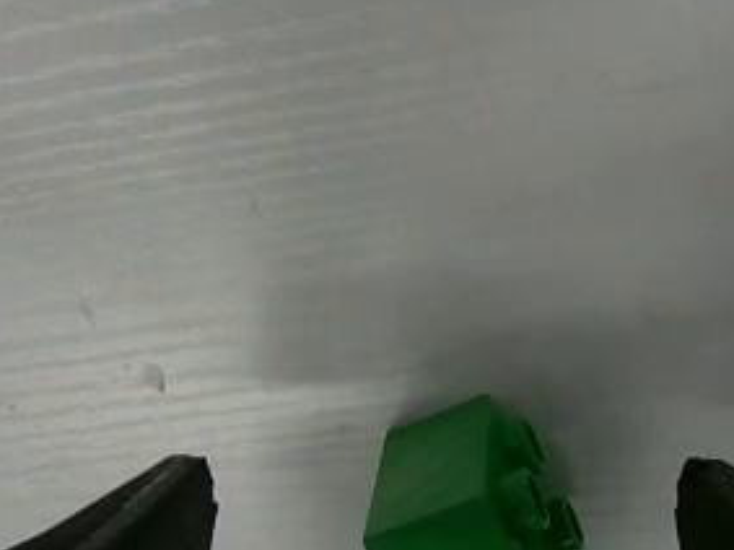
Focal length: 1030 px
How far into the scene is pixel 478,260, counting from the camera? Answer: 6.1 inches
How far is pixel 543,437 to pixel 73,299? Answer: 3.1 inches
quick q: pixel 19,387 under 4.6 inches from the cam? Answer yes or no. Answer: no
What is the distance between the camera and pixel 543,437? Answer: 6.5 inches
what depth is pixel 333,380 at Answer: 6.5 inches
Pixel 73,299 — depth? Answer: 6.6 inches
Work out how far pixel 146,68 is from the camera's viewpoint. Answer: 6.0 inches
